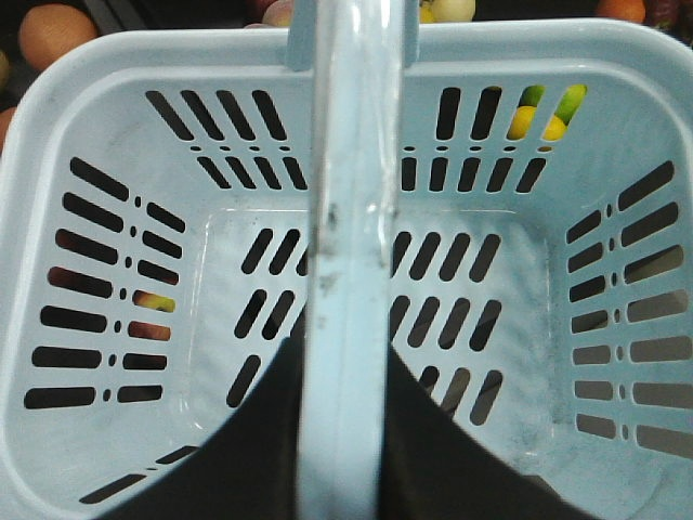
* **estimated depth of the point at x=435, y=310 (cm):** 32.4
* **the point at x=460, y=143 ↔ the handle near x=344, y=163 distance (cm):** 19.5
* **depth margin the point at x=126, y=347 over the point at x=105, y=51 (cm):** 5.9
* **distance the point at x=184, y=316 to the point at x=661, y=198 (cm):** 26.1
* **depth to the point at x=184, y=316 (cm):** 33.5
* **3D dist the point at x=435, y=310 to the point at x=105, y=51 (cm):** 22.2
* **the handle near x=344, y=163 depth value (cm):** 8.7
